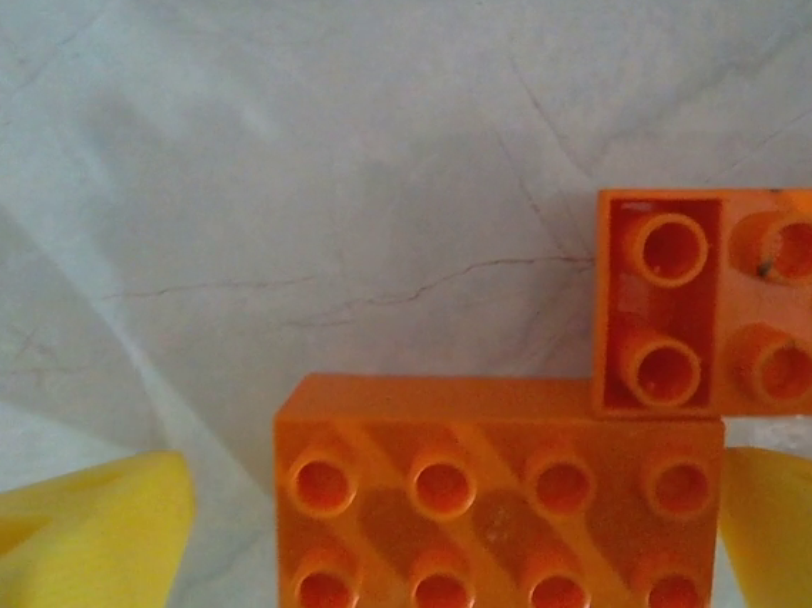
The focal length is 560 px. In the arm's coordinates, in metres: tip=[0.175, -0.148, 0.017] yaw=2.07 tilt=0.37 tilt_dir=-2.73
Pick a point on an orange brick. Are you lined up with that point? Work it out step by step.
Orange brick: pixel (497, 480)
Going straight down, the gripper lands at: (451, 479)
Error right in the image: about 0.006 m
Error up in the image: about 0.007 m
Image right, in the arm's axes = (cos(yaw), sin(yaw)) = (cos(2.07), sin(2.07)) = (-0.479, 0.878)
Image up, in the arm's axes = (-sin(yaw), cos(yaw)) = (-0.878, -0.479)
Move = error right * image right + error up * image up = 0.006 * (-0.479, 0.878) + 0.007 * (-0.878, -0.479) = (-0.009, 0.002) m
Goal = tip + move = (0.175, -0.148) + (-0.009, 0.002) = (0.166, -0.146) m
Length of the move = sqrt((-0.009)^2 + 0.002^2) = 0.009 m
Lined up (within 0.02 m)? 0.009 < 0.02, so yes
